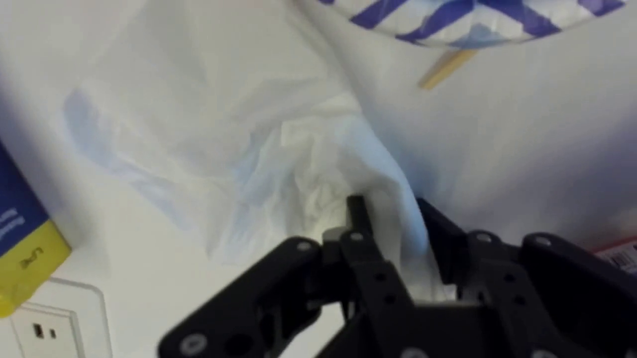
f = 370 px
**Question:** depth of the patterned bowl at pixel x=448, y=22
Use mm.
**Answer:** 97

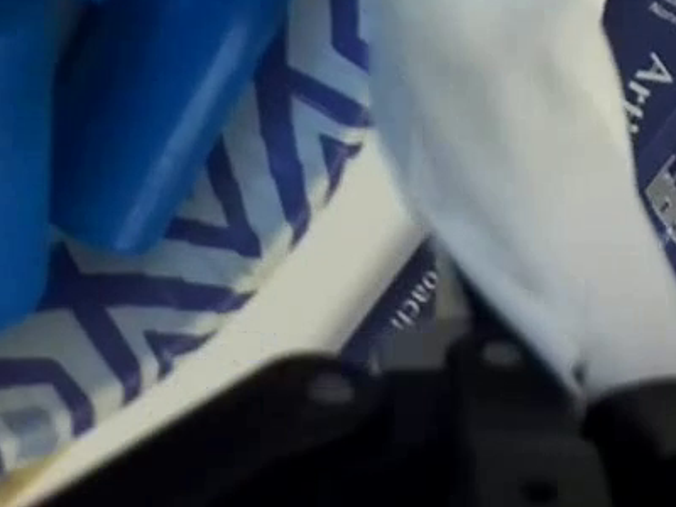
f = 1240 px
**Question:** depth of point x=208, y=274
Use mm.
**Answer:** 243

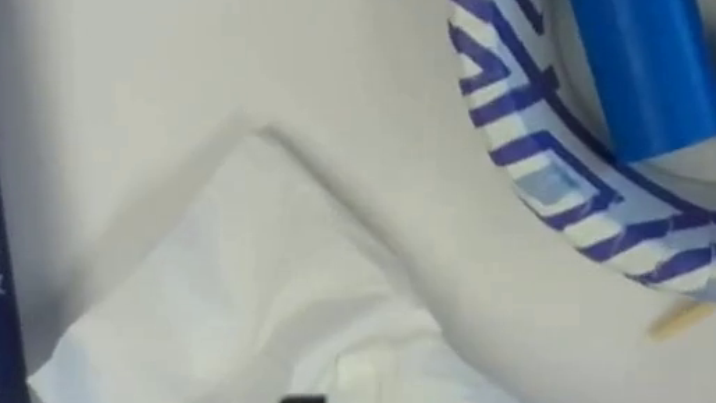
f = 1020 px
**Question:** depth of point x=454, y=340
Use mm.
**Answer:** 298

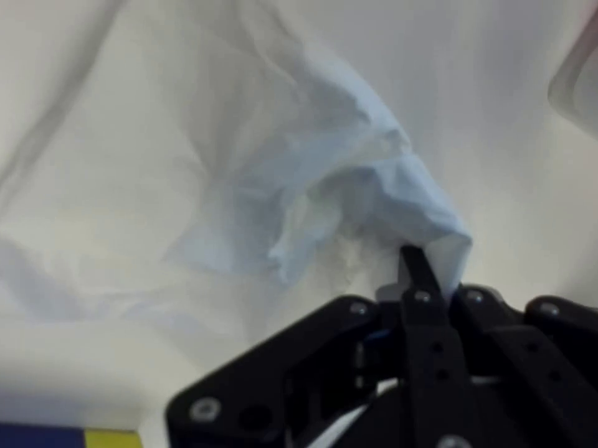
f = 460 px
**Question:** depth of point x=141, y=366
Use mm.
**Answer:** 173

